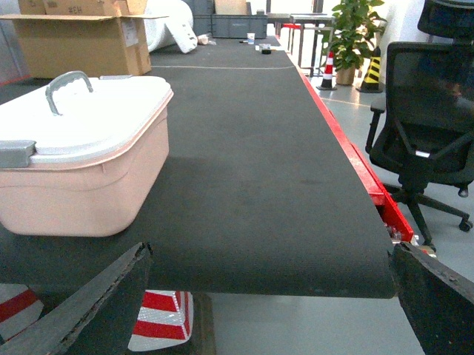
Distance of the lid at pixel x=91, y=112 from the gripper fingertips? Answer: 16.3 in.
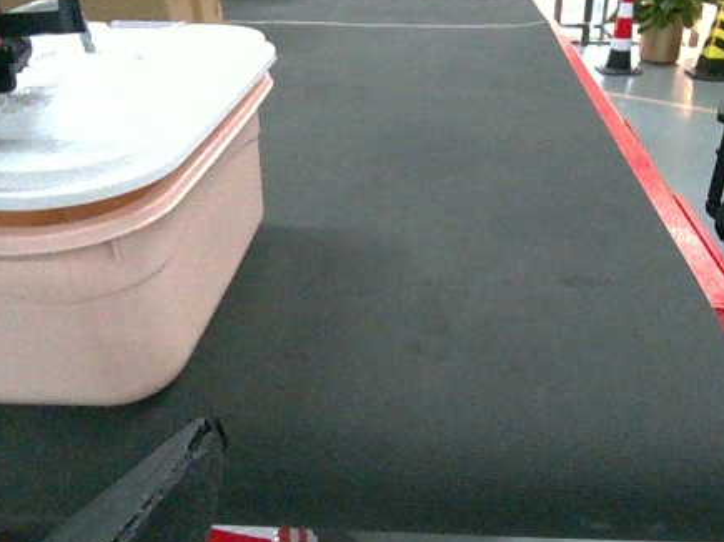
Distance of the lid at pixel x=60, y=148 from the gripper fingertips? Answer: 13.3 in.
